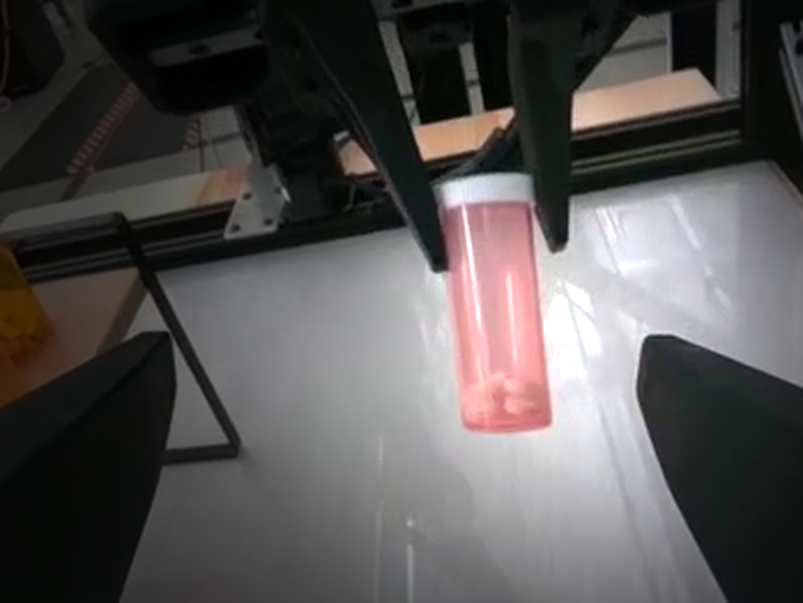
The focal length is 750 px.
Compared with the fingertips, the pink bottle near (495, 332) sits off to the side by 2.7 cm to the right.
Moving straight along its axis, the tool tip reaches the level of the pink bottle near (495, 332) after 6.6 cm.
